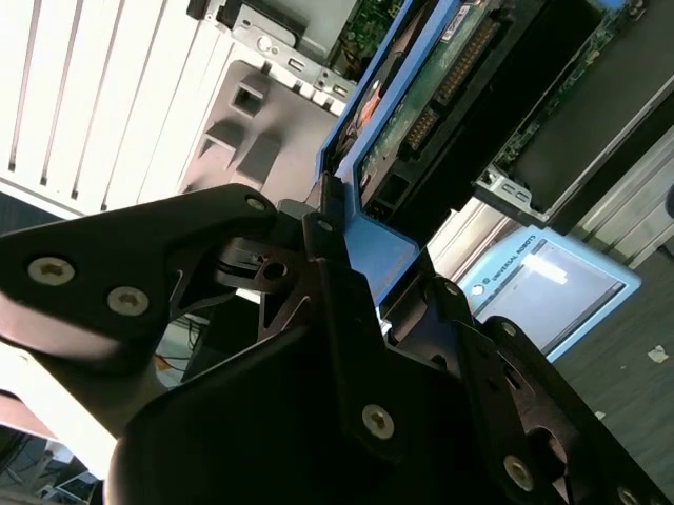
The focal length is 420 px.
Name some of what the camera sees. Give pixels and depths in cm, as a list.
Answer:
- disk (442, 85): 12.2 cm

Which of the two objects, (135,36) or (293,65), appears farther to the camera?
(135,36)

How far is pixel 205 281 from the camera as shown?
0.351ft

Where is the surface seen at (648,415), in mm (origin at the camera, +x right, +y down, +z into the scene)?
(1514, 805, 2000)

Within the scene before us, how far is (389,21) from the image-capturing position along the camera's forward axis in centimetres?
42.6

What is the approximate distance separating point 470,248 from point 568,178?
8.77 inches

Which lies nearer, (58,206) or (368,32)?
(368,32)

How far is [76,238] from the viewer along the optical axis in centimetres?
7.6

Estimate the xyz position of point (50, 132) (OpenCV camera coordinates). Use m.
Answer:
(-0.353, -0.145, 0.509)

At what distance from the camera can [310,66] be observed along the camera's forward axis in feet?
1.012

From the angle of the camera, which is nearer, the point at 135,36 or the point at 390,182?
the point at 390,182

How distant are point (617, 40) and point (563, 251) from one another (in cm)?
24.9

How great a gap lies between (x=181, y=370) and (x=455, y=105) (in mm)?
1768

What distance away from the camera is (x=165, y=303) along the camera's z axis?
73 millimetres

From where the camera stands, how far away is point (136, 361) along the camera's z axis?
68 mm

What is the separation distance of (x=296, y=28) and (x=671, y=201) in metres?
0.528

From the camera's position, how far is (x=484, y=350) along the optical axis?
100mm

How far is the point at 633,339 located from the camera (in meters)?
1.754
